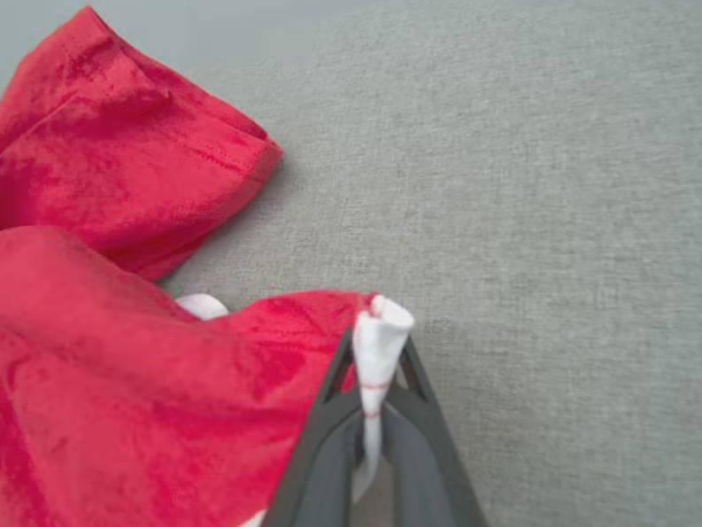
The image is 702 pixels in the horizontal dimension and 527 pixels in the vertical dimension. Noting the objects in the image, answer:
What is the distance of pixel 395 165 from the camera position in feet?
0.706

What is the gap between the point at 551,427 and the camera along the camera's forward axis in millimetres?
129

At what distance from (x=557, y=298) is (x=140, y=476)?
15.1 centimetres

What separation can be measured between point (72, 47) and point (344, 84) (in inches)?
5.58

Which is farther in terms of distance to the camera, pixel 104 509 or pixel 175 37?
pixel 175 37

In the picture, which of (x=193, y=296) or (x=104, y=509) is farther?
(x=193, y=296)

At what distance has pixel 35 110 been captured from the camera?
18.0cm

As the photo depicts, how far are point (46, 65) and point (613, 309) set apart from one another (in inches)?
9.10

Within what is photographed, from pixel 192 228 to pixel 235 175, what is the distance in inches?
1.31

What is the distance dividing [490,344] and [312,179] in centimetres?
13.1

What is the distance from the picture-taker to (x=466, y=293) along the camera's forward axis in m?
0.164

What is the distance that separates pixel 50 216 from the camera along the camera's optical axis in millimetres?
183

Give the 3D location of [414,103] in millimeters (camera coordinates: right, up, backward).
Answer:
(33, 84, -234)

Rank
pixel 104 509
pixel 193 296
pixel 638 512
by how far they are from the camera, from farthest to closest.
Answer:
pixel 193 296 → pixel 104 509 → pixel 638 512

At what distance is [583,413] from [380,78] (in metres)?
0.209

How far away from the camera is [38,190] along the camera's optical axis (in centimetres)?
18.2

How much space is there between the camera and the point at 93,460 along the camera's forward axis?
0.468 feet

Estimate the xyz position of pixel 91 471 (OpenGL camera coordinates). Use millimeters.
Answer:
(-86, -69, -141)

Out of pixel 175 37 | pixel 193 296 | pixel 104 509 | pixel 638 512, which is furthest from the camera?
pixel 175 37

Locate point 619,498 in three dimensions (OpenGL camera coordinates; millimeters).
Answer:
(76, -66, -114)

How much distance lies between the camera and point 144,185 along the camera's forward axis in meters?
0.198

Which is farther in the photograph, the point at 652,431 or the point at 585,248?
the point at 585,248

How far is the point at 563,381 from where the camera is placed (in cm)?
13.4
